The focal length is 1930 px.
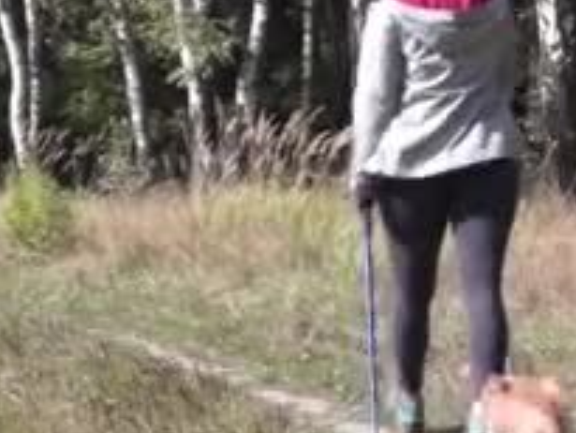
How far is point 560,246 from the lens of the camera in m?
13.3

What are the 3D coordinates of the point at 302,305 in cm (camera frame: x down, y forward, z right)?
(53, 1158, 8)

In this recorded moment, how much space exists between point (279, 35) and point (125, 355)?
2383 centimetres

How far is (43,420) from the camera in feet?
23.7

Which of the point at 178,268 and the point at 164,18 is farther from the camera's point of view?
the point at 164,18

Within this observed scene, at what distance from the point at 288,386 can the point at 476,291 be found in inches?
96.4

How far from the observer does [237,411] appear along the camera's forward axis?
7.08 m

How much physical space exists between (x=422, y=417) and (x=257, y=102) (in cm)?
2145

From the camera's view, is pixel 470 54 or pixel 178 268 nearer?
pixel 470 54

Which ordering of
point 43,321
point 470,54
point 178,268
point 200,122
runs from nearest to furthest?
point 470,54 → point 43,321 → point 178,268 → point 200,122

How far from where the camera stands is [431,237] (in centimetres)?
651

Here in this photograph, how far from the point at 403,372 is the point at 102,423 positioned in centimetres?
107

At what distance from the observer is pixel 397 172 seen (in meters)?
6.33

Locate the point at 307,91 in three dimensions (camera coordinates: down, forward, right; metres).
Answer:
(-1.87, 28.94, 0.29)

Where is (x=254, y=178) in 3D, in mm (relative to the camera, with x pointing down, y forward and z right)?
(-315, 16056, -281)

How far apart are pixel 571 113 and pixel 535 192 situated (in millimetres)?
1540

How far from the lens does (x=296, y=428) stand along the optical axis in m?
7.31

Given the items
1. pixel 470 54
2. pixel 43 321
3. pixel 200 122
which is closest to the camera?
pixel 470 54

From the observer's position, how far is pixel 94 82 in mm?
32406

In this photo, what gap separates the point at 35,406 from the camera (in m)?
7.55

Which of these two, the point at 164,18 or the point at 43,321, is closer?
the point at 43,321

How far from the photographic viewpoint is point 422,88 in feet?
20.6

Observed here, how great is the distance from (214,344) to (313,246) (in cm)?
347
